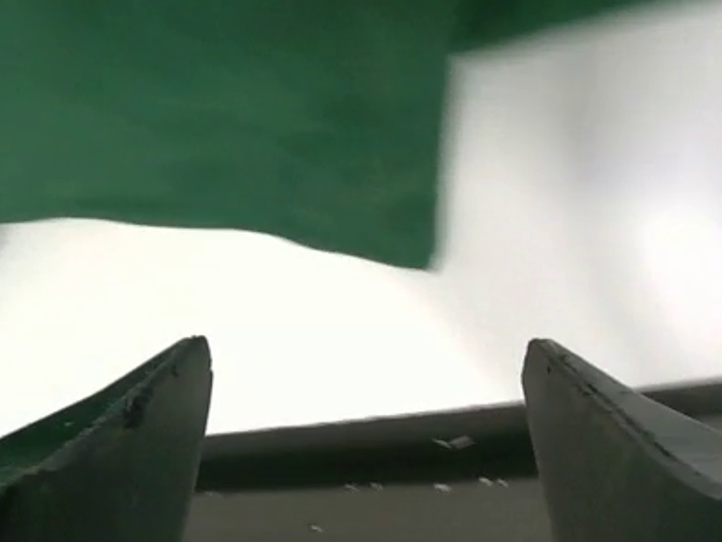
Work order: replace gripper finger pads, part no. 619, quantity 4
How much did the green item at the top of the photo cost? The photo doesn't show what it cost, so I can't tell.
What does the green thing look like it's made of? It looks like it's made of fabric, though the blur makes it hard to be certain.
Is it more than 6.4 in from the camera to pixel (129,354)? Yes
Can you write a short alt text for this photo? Close-up from between two dark gripper fingers, with a green sheet-like item over a bright white surface and a dark strip below.
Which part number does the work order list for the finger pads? Part no. 619
